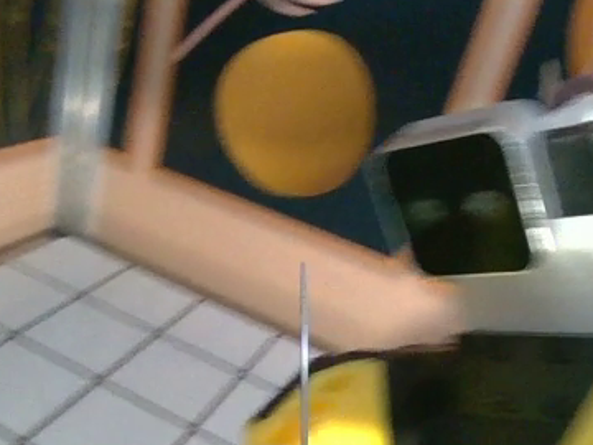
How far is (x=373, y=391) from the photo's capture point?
17.3 cm

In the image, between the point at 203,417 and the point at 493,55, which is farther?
the point at 493,55

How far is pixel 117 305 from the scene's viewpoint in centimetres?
69.8

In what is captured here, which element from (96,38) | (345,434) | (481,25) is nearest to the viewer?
(345,434)

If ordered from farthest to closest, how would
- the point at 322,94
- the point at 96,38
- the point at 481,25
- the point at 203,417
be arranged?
the point at 96,38
the point at 322,94
the point at 481,25
the point at 203,417

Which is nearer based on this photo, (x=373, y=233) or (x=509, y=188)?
(x=509, y=188)

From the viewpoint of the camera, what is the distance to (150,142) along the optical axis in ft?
2.601

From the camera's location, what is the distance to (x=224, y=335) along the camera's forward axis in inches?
27.52

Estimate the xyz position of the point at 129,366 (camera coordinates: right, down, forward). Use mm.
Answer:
(-160, 138, 611)

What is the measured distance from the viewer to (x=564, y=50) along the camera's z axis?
1.992 ft

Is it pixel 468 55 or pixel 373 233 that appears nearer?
pixel 468 55

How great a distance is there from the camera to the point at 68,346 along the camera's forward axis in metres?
0.613

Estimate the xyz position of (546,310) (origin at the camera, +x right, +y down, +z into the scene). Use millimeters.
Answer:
(69, 24, 179)

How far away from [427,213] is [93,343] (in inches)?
20.39

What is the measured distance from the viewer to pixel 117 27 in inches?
29.93

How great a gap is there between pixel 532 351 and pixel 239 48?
1.986ft

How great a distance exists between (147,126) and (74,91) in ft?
0.300

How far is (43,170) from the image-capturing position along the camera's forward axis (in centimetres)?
79.1

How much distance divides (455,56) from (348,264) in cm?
24.8

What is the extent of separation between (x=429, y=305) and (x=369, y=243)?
0.095m

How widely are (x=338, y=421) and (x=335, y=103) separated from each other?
568 mm

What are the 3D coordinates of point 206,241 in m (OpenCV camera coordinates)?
(-0.110, 0.024, 0.801)

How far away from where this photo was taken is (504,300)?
0.183 m
